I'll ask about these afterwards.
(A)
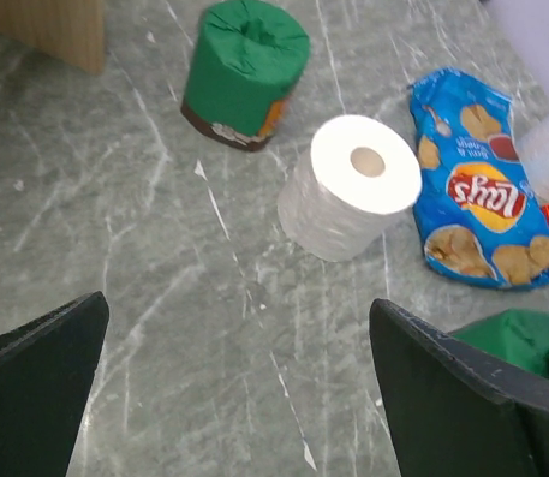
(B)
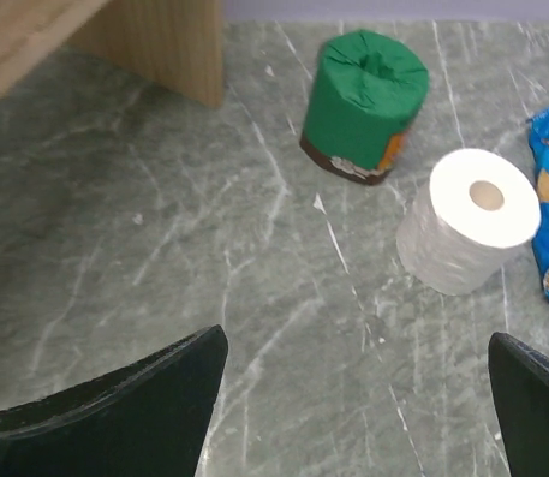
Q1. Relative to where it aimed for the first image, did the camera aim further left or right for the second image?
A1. left

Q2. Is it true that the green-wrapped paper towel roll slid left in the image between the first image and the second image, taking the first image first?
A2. no

